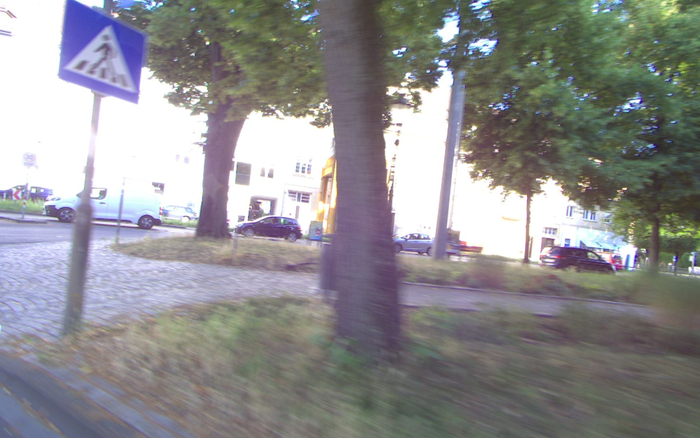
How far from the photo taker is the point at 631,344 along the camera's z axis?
417 cm

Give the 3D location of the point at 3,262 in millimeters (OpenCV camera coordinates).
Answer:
(-6161, 754, 6768)

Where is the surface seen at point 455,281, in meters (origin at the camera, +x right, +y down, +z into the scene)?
(2.47, 1.42, 8.76)

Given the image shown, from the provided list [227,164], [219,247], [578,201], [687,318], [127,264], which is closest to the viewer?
[687,318]

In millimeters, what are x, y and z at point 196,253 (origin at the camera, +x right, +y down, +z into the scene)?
(-3527, 757, 8685)

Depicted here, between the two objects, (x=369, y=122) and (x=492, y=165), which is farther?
(x=492, y=165)

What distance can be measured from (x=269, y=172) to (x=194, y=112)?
35.9 meters

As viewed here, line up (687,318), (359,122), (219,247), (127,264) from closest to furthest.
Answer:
(359,122), (687,318), (127,264), (219,247)

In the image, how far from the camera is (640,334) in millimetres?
4258

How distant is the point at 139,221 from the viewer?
1923 cm

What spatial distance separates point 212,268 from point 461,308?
489 centimetres

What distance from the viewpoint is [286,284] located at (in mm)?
6530

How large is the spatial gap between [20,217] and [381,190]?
853 inches

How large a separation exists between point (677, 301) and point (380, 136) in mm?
4289

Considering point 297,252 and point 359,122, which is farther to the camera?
point 297,252

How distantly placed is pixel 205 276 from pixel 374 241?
15.6 ft

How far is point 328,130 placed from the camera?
313cm

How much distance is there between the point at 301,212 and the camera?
3913 centimetres

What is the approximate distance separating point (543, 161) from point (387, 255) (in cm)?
985

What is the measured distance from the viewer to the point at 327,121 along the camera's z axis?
10.3ft

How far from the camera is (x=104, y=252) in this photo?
8.54m

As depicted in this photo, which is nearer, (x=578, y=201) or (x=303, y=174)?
(x=578, y=201)

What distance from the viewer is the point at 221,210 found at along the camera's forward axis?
36.3 ft
